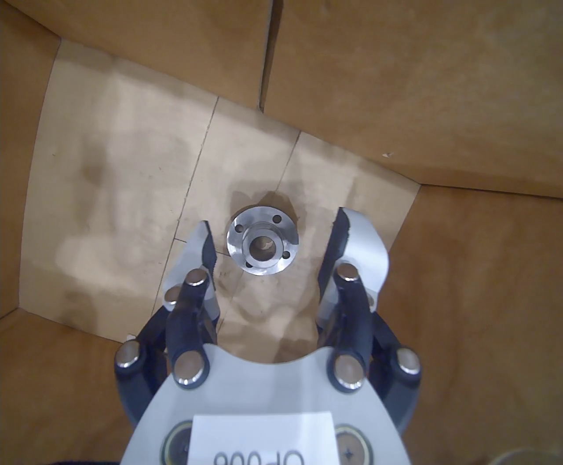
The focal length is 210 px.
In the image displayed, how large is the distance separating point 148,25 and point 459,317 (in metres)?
0.202

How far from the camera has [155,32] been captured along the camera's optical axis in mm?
82

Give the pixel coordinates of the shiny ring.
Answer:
[281, 239]

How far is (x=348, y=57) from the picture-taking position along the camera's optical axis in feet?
0.185

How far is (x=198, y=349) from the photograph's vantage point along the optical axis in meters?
0.061

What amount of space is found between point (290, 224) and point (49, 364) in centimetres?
20.4

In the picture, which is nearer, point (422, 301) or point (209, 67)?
point (209, 67)

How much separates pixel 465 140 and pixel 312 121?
2.89 inches

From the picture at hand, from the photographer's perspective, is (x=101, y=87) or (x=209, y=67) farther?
(x=101, y=87)

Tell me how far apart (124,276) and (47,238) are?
0.220 ft

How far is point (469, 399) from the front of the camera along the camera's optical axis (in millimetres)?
89

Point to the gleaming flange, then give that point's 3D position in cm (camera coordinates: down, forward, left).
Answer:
(263, 245), at (1.6, 16.6, 0.9)

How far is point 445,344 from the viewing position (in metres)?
0.110

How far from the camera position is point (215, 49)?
0.258 ft

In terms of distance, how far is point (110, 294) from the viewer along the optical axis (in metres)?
0.171

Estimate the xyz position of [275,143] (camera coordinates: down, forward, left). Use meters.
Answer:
(-0.059, 0.153, -0.001)

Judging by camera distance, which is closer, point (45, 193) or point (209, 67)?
point (209, 67)

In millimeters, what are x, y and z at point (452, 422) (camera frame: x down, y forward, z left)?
(97, 91, -89)

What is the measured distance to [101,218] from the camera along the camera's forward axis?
157 millimetres
